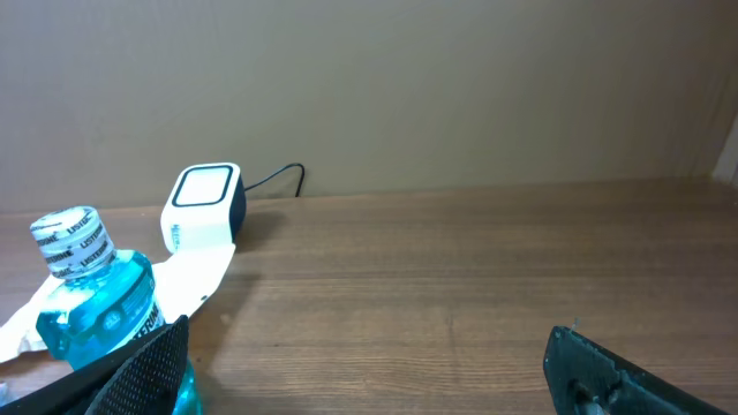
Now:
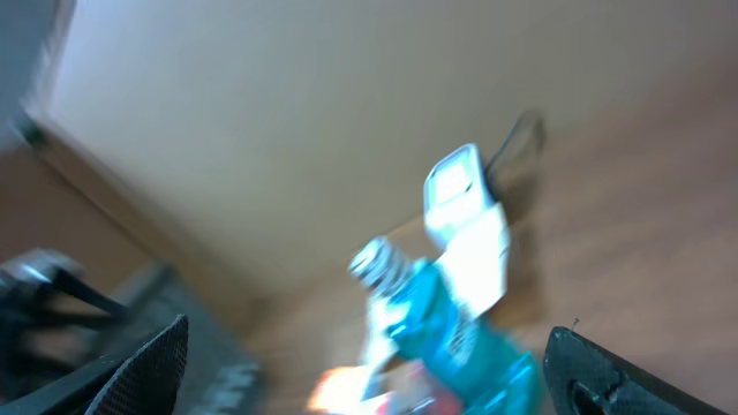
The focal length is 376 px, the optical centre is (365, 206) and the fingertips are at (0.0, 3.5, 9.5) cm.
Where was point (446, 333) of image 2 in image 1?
[120, 338]
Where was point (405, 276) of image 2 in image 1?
[102, 260]
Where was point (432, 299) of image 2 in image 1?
[121, 296]
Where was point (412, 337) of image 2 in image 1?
[74, 332]
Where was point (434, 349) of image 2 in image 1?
[94, 354]
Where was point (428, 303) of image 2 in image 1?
[116, 299]
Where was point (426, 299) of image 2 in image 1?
[116, 293]
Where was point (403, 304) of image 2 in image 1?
[80, 292]
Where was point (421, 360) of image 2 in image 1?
[67, 365]
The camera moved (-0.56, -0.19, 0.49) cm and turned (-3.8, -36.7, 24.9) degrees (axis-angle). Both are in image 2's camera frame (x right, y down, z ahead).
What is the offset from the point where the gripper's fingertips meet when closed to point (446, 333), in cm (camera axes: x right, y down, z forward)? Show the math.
In image 1: (120, 338)
Lens distortion: small
Corrected for the turn = (120, 338) rotated by (3.8, 36.7, -24.9) degrees = (444, 325)
Disparity in y = 325 − 333 = -8 px, too small to triangulate
Estimated depth ≈ 24.9 cm
Right of the camera = (x − centre x) × depth / focal length = (446 − 365) × 24.9 / 376 = 5.4 cm
Down from the camera = (y − centre y) × depth / focal length = (333 − 206) × 24.9 / 376 = 8.4 cm
From the fingertips = (right, down, depth) − fingertips = (5.4, 8.4, 24.9) − (0.0, 3.5, 9.5) = (5.4, 4.9, 15.4) cm
Would the fingertips close on that exact spot? no
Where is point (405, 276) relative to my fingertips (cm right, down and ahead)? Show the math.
In image 1: (102, 260)
Lens distortion: small
Corrected for the turn = (102, 260) rotated by (3.8, 36.7, -24.9) degrees = (403, 268)
Disparity in y = 268 − 276 = -8 px, too small to triangulate
Estimated depth ≈ 25.9 cm
Right of the camera = (x − centre x) × depth / focal length = (405 − 365) × 25.9 / 376 = 2.8 cm
Down from the camera = (y − centre y) × depth / focal length = (276 − 206) × 25.9 / 376 = 4.8 cm
From the fingertips = (right, down, depth) − fingertips = (2.8, 4.8, 25.9) − (0.0, 3.5, 9.5) = (2.8, 1.3, 16.4) cm
Would the fingertips close on that exact spot? no
